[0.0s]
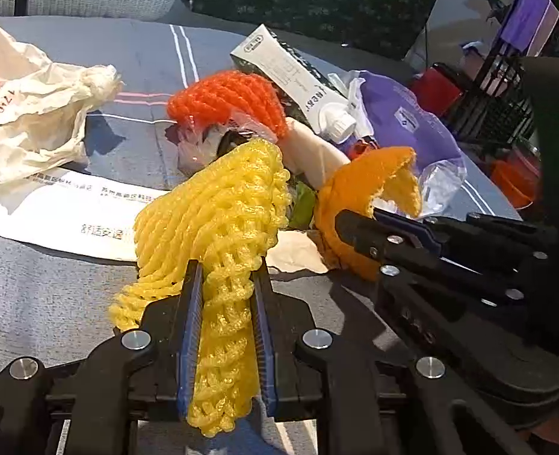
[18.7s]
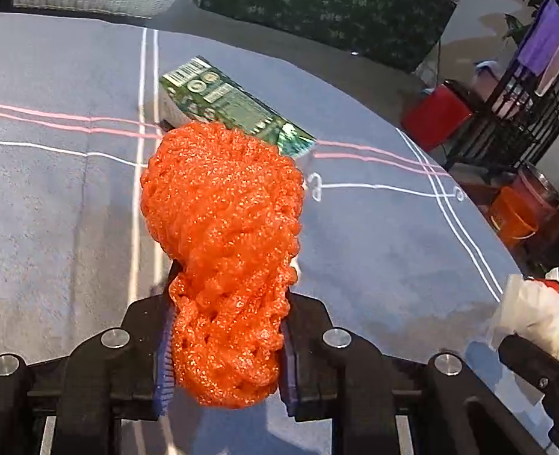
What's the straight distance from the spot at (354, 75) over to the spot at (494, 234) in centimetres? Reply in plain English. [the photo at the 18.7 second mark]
I'd say 187.5cm.
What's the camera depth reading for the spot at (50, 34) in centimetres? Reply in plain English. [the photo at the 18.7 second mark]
Estimated at 29.4cm.
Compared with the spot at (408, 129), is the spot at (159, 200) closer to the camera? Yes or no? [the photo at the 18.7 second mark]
Yes.
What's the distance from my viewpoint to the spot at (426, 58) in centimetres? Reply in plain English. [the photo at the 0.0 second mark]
Its depth is about 257.4cm.
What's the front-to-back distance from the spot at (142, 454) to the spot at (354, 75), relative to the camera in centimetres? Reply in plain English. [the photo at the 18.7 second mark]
Estimated 188.9cm.
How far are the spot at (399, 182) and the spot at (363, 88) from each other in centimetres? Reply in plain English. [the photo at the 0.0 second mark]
About 17.7cm, straight-line.
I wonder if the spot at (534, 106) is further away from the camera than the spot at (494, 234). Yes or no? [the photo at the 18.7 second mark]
Yes.
